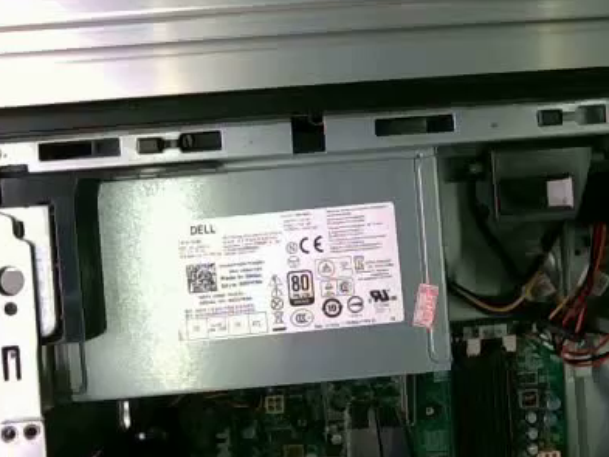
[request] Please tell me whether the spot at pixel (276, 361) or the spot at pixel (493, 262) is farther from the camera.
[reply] That's the spot at pixel (493, 262).
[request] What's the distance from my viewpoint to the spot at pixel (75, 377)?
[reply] I'd estimate 21.8 centimetres.
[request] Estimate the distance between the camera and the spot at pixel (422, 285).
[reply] About 21.5 centimetres from the camera.
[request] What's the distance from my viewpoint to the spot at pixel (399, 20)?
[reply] The depth is 36.8 centimetres.
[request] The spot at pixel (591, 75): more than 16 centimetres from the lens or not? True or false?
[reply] true
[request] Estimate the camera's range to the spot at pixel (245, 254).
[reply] It's roughly 21.7 centimetres from the lens.
